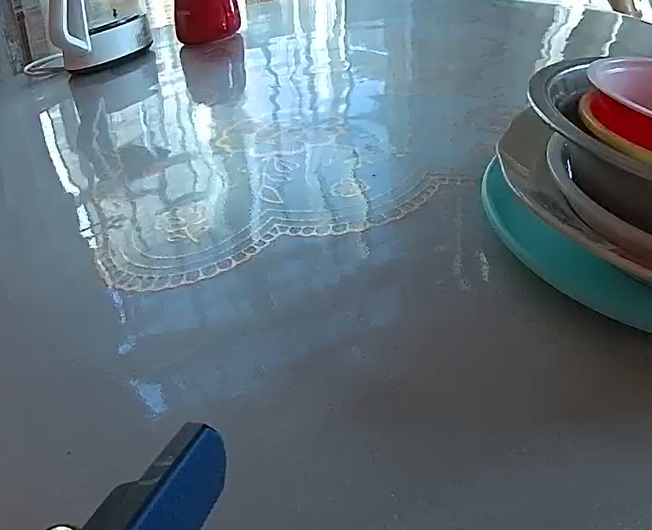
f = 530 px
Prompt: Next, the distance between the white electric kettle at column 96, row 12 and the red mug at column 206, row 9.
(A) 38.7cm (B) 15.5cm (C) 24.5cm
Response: (B) 15.5cm

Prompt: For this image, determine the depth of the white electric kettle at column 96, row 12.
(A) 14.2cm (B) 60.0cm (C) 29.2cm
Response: (B) 60.0cm

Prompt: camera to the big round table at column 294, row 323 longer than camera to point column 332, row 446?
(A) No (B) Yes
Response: (B) Yes

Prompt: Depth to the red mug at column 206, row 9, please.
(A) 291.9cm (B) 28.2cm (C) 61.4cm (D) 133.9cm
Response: (C) 61.4cm

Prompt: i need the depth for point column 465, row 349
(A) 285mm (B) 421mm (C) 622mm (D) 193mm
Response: (D) 193mm

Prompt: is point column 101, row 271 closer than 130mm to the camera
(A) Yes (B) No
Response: (B) No

